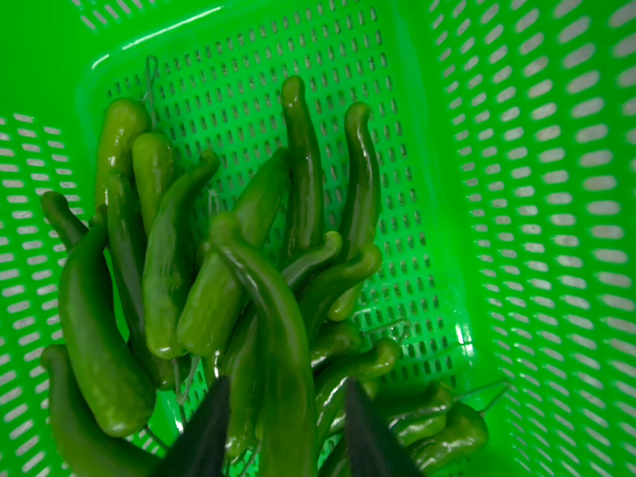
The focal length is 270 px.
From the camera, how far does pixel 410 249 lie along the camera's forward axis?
6.18 inches

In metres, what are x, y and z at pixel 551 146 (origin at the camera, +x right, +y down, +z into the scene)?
(0.080, -0.029, 0.100)

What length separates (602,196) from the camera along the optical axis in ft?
0.297

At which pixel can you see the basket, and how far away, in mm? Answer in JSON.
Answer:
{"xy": [547, 206], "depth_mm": 107}

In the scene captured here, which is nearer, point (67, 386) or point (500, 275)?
point (67, 386)

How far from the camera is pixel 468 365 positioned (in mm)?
162

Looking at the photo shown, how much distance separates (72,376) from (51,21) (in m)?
0.160

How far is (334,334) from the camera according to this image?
133 mm

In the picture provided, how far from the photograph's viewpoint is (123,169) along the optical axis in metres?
0.134

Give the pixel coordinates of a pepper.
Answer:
[282,331]

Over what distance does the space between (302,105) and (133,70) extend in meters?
0.113

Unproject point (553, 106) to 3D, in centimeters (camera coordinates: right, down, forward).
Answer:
(7.7, -4.1, 9.6)

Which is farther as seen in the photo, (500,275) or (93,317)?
(500,275)

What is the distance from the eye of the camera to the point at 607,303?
9.7cm

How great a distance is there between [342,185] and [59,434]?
157 mm

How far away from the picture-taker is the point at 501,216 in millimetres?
126

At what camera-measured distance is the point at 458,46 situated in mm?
122

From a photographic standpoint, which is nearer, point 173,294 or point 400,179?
point 173,294
